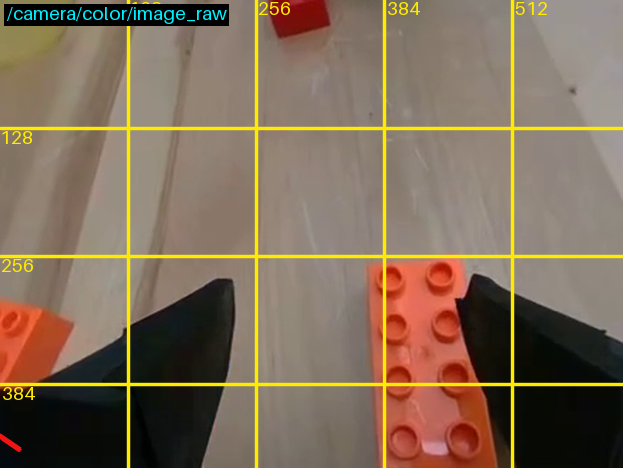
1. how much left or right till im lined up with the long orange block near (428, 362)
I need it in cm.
2.5 centimeters to the right
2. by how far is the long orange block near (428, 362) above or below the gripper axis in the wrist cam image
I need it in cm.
3.2 centimeters down
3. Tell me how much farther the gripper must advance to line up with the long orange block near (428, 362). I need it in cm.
1.5 centimeters
